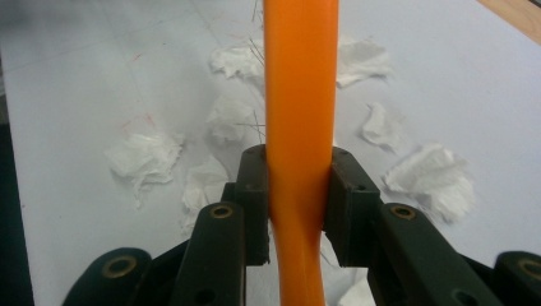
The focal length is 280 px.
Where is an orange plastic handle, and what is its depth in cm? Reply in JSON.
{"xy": [301, 21], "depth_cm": 7.7}
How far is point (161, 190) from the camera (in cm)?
20.9
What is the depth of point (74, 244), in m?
0.190
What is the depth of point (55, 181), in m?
0.212
